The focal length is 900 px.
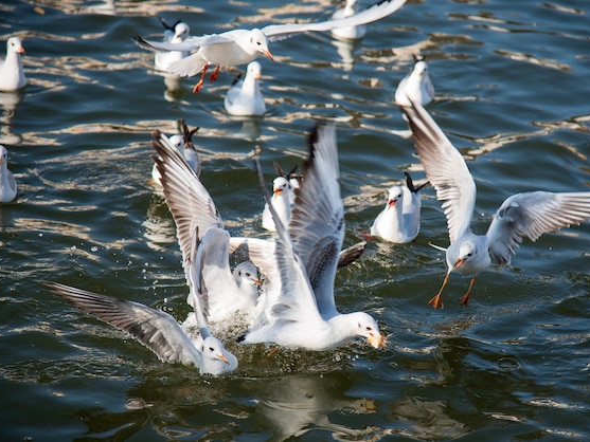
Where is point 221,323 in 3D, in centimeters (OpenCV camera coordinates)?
(-68, 95, 837)

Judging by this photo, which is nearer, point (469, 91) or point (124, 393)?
point (124, 393)

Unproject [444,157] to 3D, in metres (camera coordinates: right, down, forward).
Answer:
(1.51, -0.65, 9.13)

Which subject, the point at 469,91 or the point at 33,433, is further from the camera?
the point at 469,91

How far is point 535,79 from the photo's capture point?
50.3 ft

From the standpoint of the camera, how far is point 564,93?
49.1 ft

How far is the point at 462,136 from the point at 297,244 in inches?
243

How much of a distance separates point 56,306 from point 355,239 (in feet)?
11.5

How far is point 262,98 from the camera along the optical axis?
43.1 ft

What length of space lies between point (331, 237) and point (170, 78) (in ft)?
24.1

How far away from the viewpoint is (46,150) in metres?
11.9

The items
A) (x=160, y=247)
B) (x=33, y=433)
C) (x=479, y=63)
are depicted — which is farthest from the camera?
(x=479, y=63)

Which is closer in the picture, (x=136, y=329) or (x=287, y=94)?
(x=136, y=329)

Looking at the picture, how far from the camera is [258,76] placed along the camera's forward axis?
12764mm

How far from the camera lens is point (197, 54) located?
32.8 ft

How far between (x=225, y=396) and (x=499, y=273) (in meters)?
3.87

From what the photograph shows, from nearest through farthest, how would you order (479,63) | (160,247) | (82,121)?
(160,247) → (82,121) → (479,63)

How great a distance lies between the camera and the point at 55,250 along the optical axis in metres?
9.65

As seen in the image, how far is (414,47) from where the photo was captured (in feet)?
52.2

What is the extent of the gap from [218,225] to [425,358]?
229cm

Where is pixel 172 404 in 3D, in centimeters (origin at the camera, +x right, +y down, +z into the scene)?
(-102, 152, 748)

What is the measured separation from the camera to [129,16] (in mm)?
16285

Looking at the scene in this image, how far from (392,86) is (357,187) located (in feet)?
11.2
